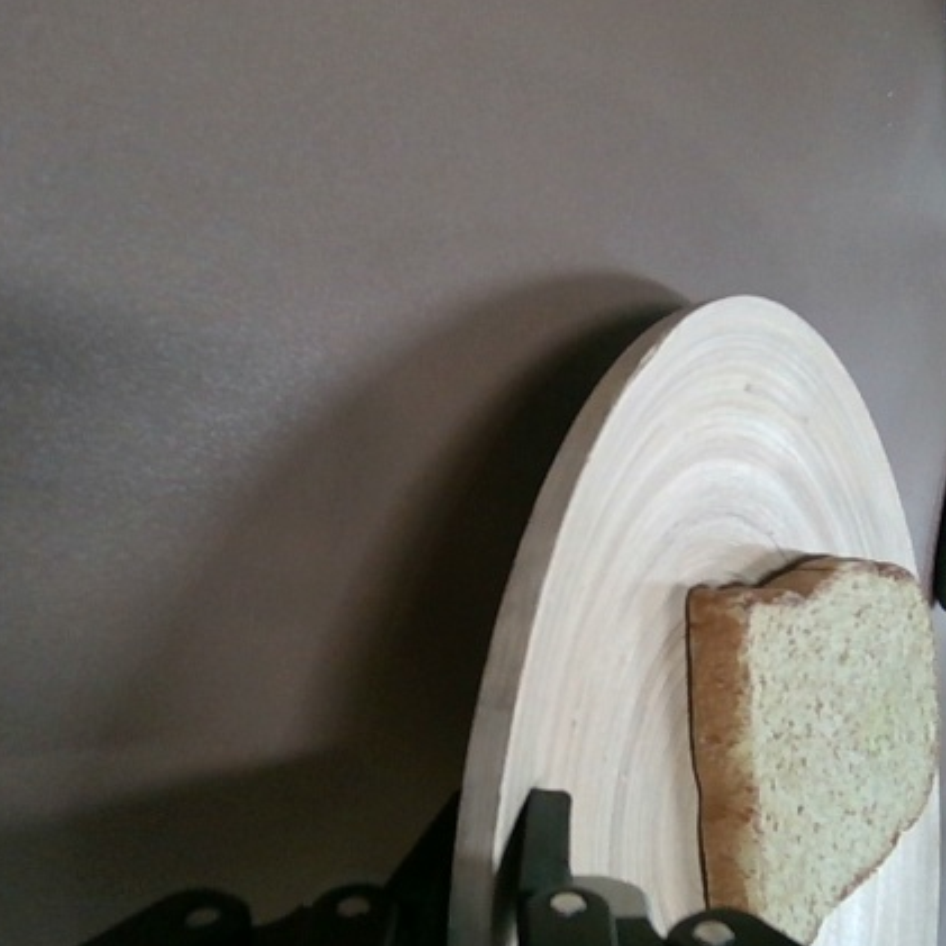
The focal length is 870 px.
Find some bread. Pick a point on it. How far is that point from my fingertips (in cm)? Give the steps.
Where the fingertips would meet: at (498, 873), depth ≈ 16.4 cm
Bread: at (812, 663), depth ≈ 26.4 cm
Ahead = object depth − fingertip depth = 26.4 − 16.4 = 10.0 cm
Right of the fingertips ≈ 8.9 cm
Down from the fingertips ≈ -2.6 cm
Straight-line distance = √(ahead² + right² + down²) = √(10.0² + 8.9² + (-2.6)²) = 13.6 cm
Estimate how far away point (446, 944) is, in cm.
13.0
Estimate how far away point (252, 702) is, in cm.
15.3
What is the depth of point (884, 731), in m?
0.308
